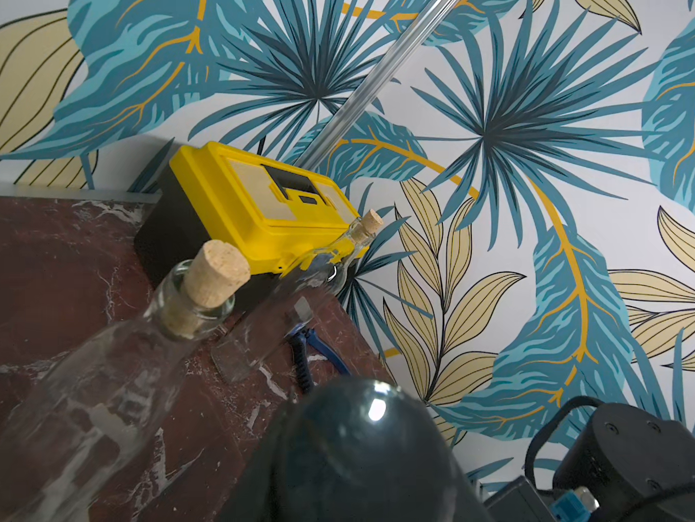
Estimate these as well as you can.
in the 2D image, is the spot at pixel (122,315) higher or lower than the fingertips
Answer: The spot at pixel (122,315) is higher in the 2D image.
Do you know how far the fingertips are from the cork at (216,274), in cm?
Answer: Approximately 7 centimeters.
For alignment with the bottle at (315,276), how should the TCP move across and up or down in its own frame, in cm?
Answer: It's 4 centimeters to the left and 14 centimeters down in the gripper's frame.
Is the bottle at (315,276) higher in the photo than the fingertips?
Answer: Yes.
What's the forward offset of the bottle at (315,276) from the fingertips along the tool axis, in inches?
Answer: Close to 10 inches.
